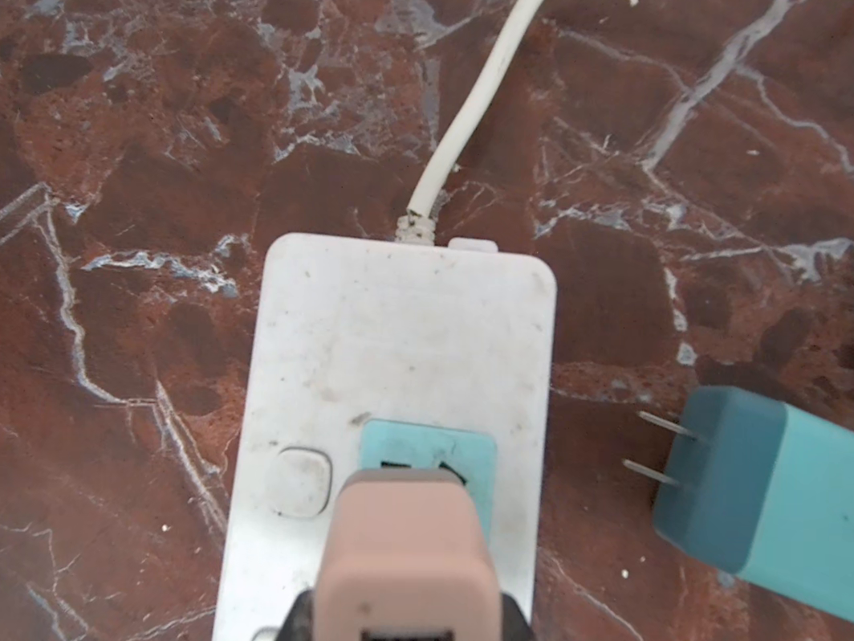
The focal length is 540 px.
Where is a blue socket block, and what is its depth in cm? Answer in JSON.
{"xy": [790, 499], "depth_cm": 13.0}
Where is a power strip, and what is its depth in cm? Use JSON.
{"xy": [404, 335], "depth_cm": 13.5}
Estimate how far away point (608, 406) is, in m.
0.16
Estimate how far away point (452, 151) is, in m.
0.17
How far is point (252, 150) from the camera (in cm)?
18.6
